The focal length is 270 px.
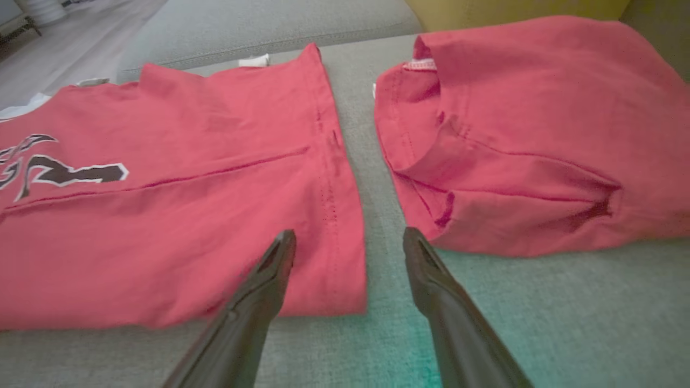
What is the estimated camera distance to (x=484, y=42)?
147mm

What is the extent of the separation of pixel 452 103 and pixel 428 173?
0.055 m

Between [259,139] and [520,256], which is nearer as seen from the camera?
[520,256]

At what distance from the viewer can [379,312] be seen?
0.363ft

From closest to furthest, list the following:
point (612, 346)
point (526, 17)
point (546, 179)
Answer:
point (612, 346) → point (546, 179) → point (526, 17)

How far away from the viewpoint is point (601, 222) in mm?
115

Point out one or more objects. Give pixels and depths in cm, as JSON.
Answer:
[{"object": "garment", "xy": [162, 227], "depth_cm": 13.1}]

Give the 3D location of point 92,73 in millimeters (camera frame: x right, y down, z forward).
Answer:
(-1283, -723, 1282)

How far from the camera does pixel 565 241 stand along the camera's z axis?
0.118m

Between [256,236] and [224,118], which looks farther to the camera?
[224,118]

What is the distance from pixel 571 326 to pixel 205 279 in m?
0.153

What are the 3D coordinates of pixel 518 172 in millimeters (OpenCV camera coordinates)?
(84, -21, 127)

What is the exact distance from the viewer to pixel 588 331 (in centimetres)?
10.3

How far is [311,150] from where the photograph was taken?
154 millimetres

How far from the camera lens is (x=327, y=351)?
0.104 metres

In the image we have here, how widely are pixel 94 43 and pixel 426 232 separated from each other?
7.916 feet

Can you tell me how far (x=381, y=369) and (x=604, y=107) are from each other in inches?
6.34

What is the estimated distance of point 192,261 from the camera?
0.118m
